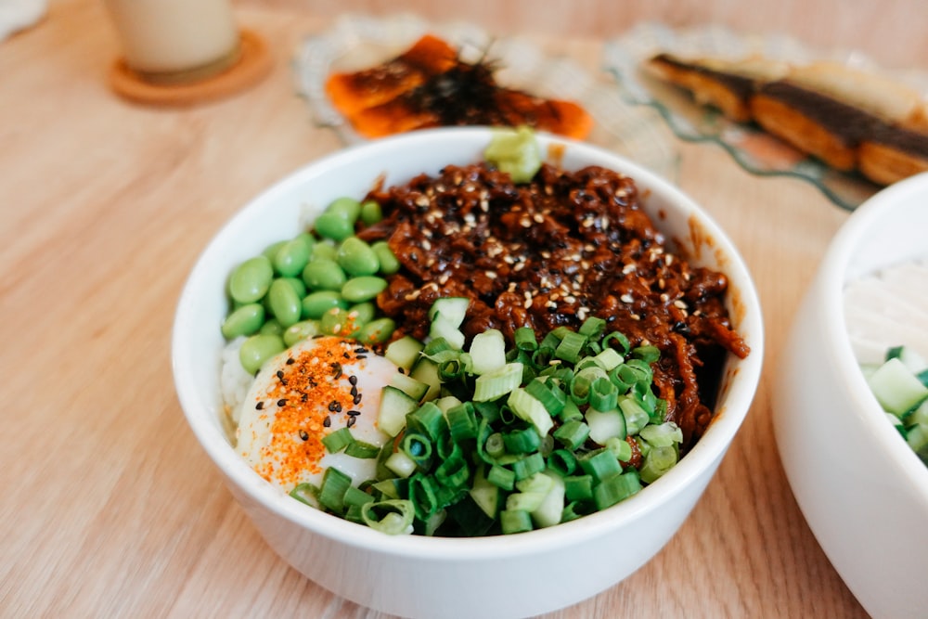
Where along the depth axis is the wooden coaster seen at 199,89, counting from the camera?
I'd say 48.0 centimeters.

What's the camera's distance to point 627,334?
That's 28.5 centimeters.

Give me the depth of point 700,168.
Approximately 43.0 centimeters.

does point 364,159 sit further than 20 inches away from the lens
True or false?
false

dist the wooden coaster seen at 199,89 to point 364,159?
About 17.8 centimeters, straight-line.

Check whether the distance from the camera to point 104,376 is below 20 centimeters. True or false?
false

